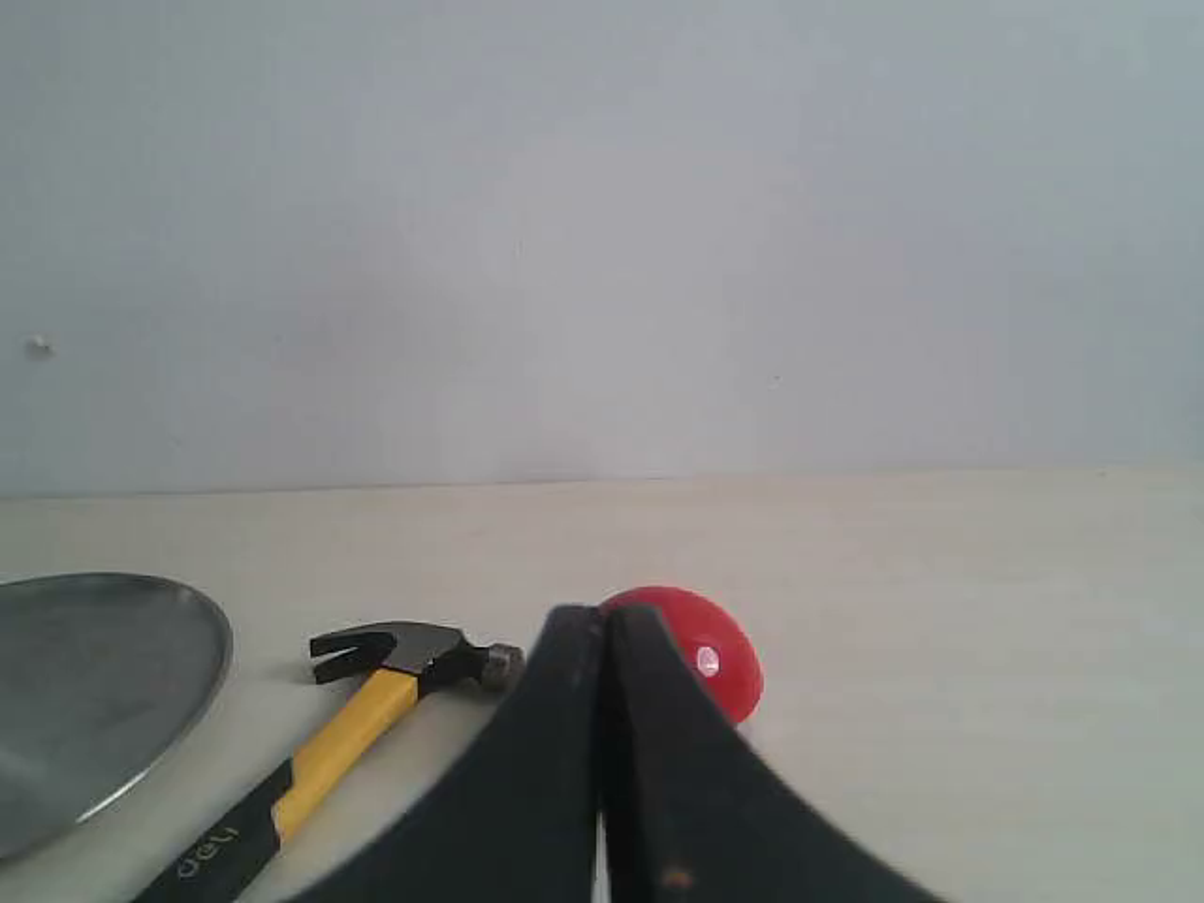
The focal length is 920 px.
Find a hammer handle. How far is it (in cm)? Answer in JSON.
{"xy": [222, 860], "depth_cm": 33.8}
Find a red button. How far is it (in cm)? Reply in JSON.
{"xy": [712, 644], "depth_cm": 38.8}
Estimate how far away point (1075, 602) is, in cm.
51.7
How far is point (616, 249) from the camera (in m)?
0.584
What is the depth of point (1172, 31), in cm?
52.2
